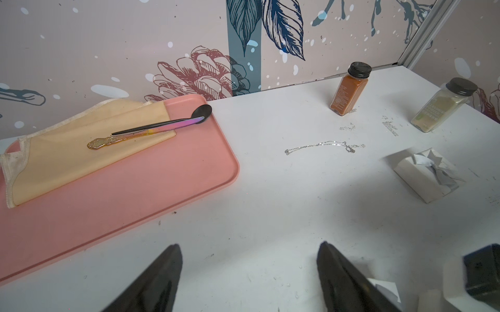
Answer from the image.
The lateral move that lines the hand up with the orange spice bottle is 22.6 cm to the right.
